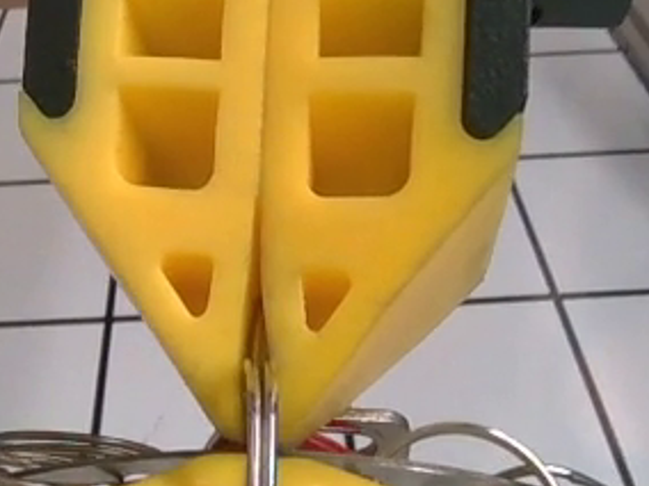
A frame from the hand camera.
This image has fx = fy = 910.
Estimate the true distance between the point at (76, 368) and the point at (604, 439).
about 214 mm
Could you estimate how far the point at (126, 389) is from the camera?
about 376 mm
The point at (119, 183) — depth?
about 90 mm
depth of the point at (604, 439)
about 364 mm
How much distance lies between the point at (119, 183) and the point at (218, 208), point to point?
about 11 mm
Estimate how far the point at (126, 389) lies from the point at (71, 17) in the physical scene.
about 302 mm
